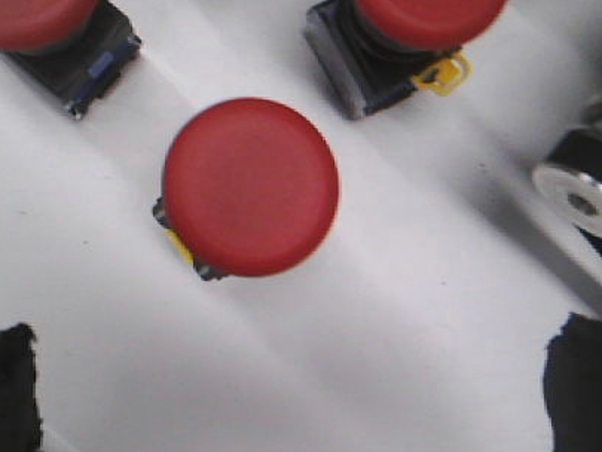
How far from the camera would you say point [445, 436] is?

23.1 centimeters.

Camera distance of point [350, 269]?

23.0 centimeters.

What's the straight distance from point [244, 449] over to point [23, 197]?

10.1 centimeters.

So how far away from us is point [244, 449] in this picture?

22.3 centimeters.

